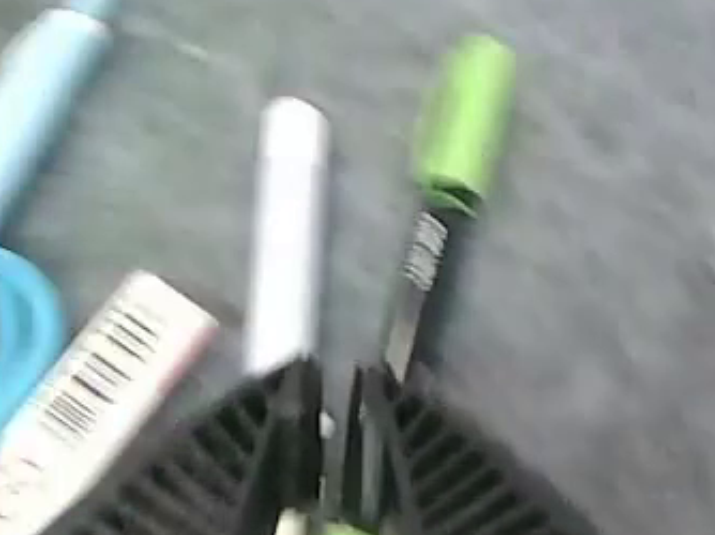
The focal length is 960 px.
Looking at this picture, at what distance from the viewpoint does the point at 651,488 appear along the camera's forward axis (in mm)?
194

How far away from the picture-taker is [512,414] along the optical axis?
19.4cm

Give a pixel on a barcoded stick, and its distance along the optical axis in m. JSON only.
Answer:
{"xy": [75, 429], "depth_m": 0.167}

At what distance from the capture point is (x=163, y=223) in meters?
0.19

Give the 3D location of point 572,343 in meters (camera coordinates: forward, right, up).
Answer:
(0.201, 0.045, -0.016)

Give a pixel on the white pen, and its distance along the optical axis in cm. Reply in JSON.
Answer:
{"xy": [285, 212], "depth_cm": 19.4}

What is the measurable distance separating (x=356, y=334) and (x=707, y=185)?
92 millimetres

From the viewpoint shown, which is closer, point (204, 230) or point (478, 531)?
point (478, 531)

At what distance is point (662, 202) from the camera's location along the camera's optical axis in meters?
0.22

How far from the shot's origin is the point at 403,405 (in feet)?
0.39

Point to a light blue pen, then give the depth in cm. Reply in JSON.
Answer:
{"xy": [16, 129], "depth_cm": 19.2}

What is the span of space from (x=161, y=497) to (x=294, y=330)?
8.7 cm

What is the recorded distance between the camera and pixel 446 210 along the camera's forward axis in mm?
202

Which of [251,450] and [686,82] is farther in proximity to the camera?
[686,82]

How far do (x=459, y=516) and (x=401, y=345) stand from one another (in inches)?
3.56

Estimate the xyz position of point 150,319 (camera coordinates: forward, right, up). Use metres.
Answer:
(0.174, -0.037, -0.009)

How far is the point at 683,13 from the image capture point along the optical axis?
0.24 m

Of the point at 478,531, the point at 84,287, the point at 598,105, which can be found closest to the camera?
the point at 478,531

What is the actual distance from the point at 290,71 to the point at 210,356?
0.07m

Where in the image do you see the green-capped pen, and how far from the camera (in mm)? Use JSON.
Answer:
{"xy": [457, 116], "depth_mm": 207}

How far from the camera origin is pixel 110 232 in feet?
0.63
